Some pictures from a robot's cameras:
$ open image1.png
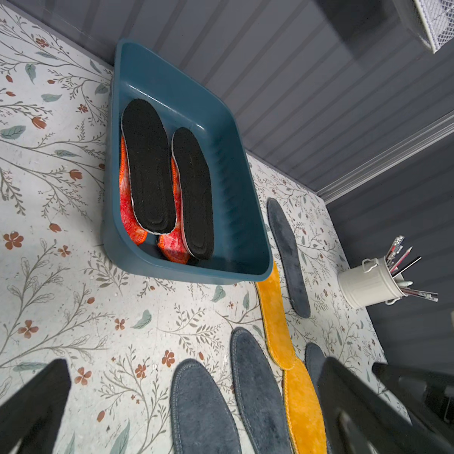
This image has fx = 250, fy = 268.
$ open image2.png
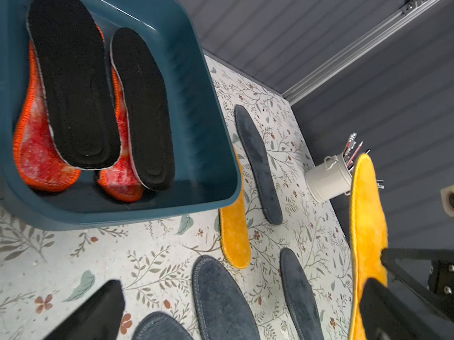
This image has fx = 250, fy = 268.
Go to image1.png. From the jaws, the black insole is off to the left as seen in the photo.
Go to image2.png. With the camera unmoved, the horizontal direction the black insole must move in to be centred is right.
